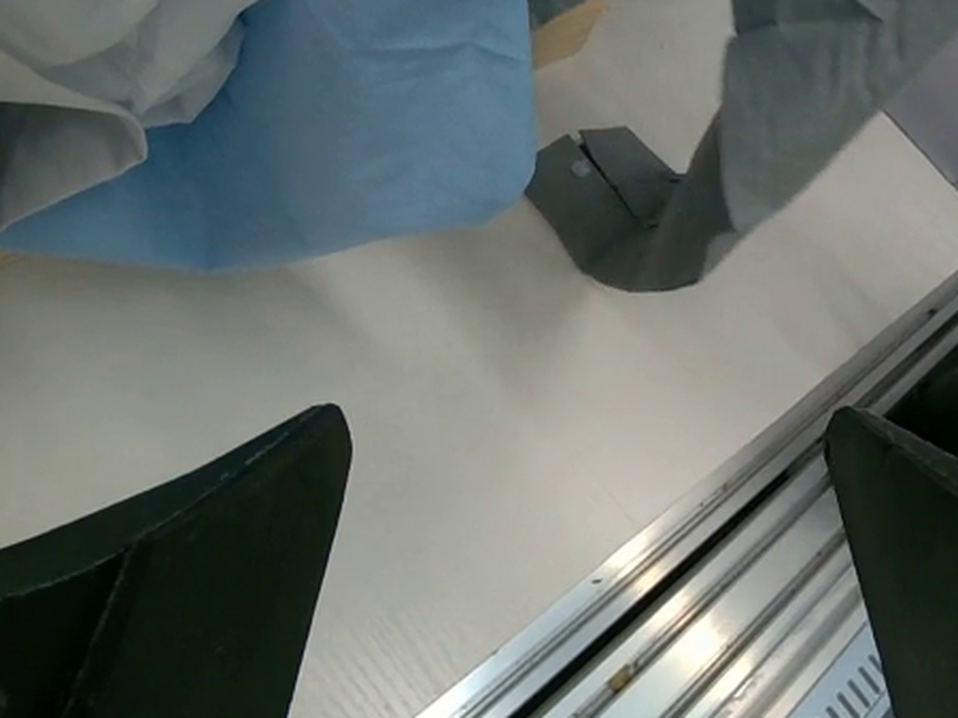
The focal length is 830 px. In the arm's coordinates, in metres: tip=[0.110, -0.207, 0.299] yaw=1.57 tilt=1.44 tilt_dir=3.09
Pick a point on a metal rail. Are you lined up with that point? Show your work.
Metal rail: at (772, 534)
Going straight down, the gripper lands at: (361, 682)
Offset right in the image ≈ 0.227 m
Offset up in the image ≈ 0.099 m
Image right, in the arm's axes = (cos(yaw), sin(yaw)) = (cos(1.57), sin(1.57)) = (0.001, 1.000)
Image up, in the arm's axes = (-sin(yaw), cos(yaw)) = (-1.000, 0.001)
Move = offset right × image right + offset up × image up = 0.227 × (0.001, 1.000) + 0.099 × (-1.000, 0.001) = (-0.099, 0.227) m
New position = tip + move = (0.110, -0.207) + (-0.099, 0.227) = (0.011, 0.020) m
Distance to move = √((-0.099)² + 0.227²) = 0.248 m
Lined up (within 0.02 m)? 0.248 ≥ 0.02, so no
